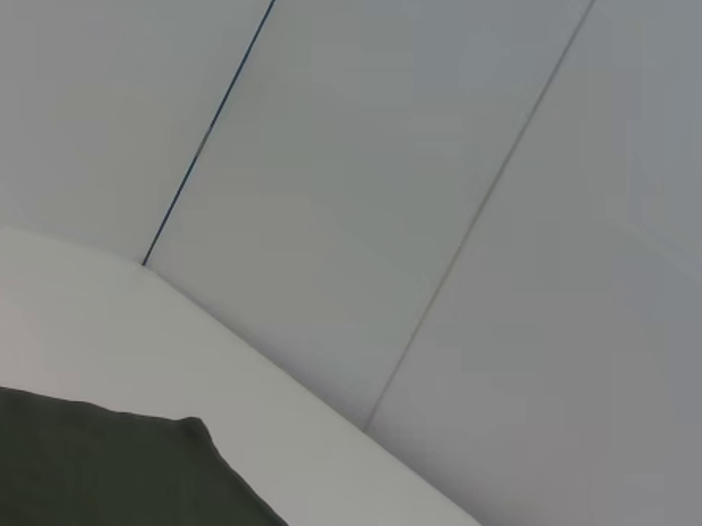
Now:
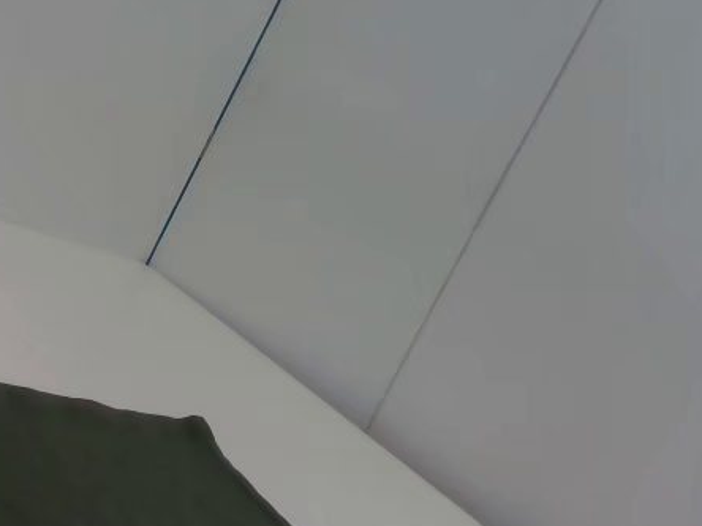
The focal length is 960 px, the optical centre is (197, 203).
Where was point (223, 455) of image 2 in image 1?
[221, 457]
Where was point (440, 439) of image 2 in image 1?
[437, 438]
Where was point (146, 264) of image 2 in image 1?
[142, 265]
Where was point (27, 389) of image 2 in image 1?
[24, 392]
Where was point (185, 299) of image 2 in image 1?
[182, 299]
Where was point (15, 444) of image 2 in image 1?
[11, 448]
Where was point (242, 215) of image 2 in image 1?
[238, 215]
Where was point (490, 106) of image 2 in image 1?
[485, 104]
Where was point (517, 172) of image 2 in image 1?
[513, 171]
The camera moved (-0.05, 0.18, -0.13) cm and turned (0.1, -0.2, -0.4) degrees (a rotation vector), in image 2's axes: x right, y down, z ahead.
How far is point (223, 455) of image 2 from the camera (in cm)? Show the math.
Match in image 1: (221, 457)
Lens distortion: small
Corrected for the turn = (221, 457) rotated by (-0.1, 0.2, 0.4) degrees = (223, 459)
Parallax in y = 459 - 455 = 4 px, too small to triangulate
Depth ≈ 73.3 cm
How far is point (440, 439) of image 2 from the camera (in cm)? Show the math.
Match in image 1: (437, 438)
Lens distortion: small
Corrected for the turn = (437, 438) rotated by (-0.1, 0.2, 0.4) degrees = (439, 442)
Parallax in y = 442 - 439 = 3 px, too small to triangulate
Depth ≈ 101.8 cm
